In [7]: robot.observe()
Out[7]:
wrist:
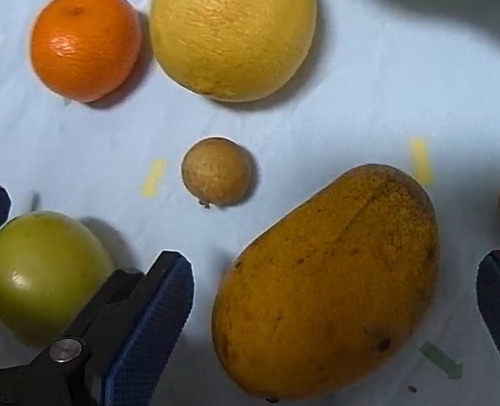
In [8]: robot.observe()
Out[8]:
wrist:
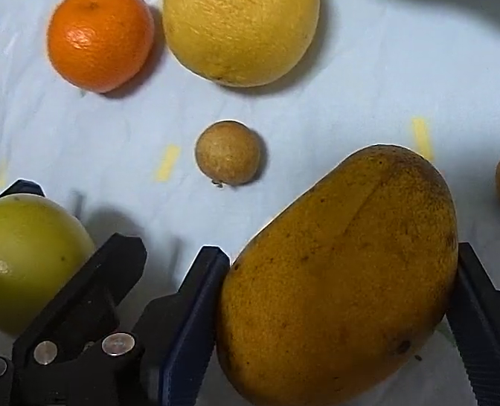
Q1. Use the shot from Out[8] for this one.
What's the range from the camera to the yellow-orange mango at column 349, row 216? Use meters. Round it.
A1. Approximately 0.10 m.

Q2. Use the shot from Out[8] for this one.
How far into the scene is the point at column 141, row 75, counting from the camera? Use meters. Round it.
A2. It's about 0.19 m away.

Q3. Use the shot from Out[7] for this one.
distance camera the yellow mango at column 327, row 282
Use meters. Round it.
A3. It's about 0.11 m away.

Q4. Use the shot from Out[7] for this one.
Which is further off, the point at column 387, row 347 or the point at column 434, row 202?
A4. The more distant is the point at column 434, row 202.

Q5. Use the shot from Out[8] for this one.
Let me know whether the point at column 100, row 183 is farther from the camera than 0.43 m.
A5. No

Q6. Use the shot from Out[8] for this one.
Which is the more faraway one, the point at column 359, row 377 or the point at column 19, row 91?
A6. The point at column 19, row 91 is further away.

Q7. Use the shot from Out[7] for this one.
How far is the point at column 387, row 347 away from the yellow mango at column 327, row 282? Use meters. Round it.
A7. ~0.02 m

